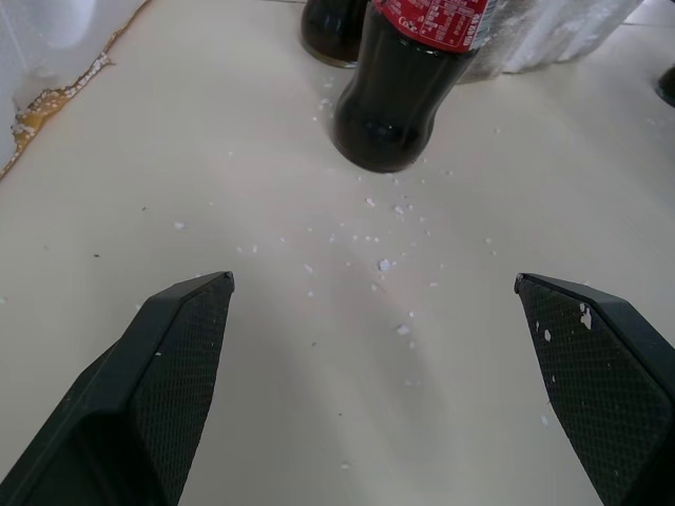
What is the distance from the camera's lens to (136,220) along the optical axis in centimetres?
18.0

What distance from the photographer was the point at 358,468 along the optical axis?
148 millimetres

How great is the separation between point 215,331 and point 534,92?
357mm

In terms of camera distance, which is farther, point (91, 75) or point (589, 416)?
point (91, 75)

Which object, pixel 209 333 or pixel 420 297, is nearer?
pixel 209 333

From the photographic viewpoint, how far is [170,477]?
0.217 ft

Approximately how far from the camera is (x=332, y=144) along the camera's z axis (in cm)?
24.1

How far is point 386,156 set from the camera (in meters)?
0.233

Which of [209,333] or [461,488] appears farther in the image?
[461,488]

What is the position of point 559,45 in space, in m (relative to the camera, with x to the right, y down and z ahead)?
(0.192, -0.181, 0.354)

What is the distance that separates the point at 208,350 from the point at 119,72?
21.0cm

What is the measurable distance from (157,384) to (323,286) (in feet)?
0.410

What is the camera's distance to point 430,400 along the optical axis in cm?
17.0

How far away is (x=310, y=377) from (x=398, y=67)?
14.5cm

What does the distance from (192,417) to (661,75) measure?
57.9 cm

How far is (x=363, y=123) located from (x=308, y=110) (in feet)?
0.141

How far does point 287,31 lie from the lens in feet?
0.967

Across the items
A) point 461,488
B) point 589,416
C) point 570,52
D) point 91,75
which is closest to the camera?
point 589,416

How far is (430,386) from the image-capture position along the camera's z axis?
0.568ft

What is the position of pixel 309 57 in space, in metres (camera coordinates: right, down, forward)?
(-0.019, -0.136, 0.284)

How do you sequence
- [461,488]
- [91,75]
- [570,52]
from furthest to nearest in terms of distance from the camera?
[570,52] > [91,75] > [461,488]

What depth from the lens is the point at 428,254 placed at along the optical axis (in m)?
0.214

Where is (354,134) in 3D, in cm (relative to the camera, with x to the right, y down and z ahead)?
(1.0, -6.8, 23.2)
